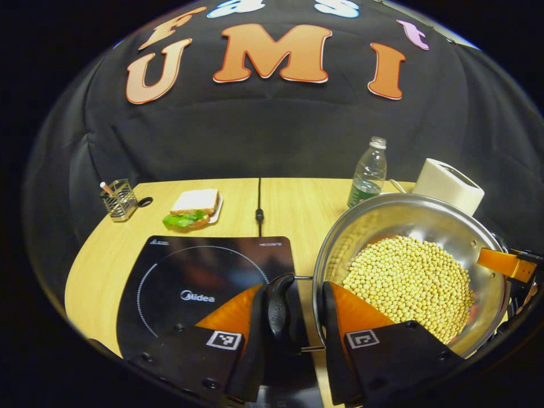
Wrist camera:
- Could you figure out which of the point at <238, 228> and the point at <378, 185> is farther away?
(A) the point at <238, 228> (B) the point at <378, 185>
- A
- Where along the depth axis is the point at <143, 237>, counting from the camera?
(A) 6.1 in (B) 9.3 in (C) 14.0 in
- C
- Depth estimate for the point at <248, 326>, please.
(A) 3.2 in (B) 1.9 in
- A
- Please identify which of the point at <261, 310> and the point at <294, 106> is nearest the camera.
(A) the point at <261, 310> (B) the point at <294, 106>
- A
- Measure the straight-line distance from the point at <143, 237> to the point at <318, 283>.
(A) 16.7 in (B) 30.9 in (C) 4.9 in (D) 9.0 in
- A
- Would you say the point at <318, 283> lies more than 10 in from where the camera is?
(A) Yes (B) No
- B
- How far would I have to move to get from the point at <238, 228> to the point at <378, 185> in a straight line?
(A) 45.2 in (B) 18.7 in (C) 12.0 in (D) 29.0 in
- C
